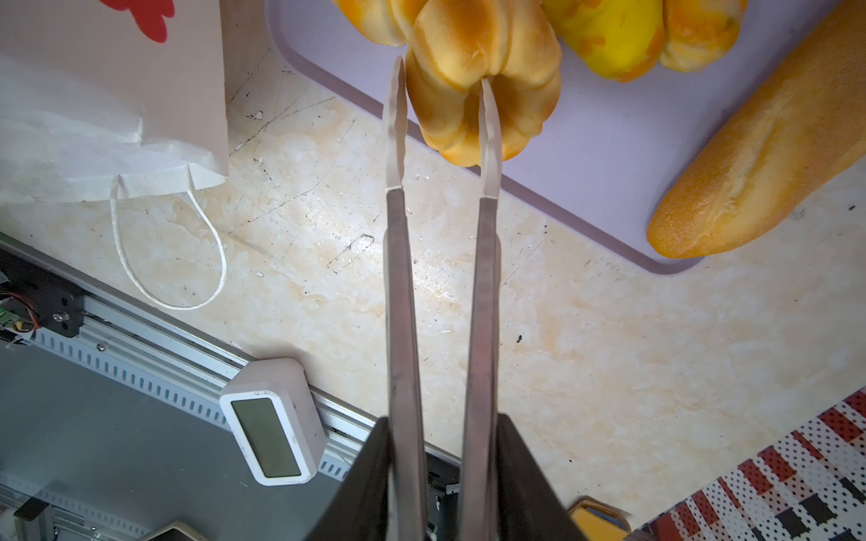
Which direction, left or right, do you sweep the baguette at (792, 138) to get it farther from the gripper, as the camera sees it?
right

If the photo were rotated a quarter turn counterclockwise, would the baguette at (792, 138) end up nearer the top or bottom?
top

